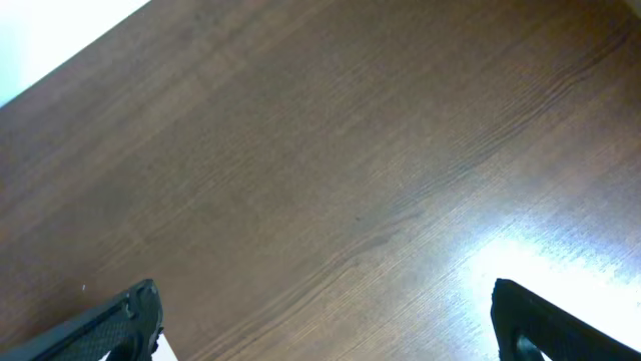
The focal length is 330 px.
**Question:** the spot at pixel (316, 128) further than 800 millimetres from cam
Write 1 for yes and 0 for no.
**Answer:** 0

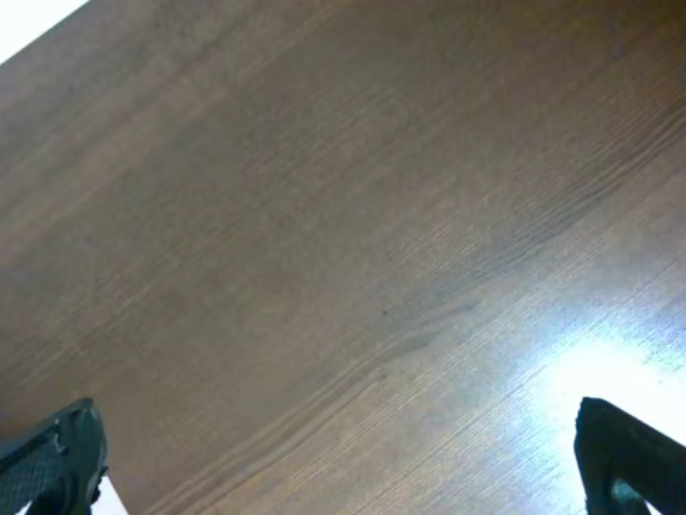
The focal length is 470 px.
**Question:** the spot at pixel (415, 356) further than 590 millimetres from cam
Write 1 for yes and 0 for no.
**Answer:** 0

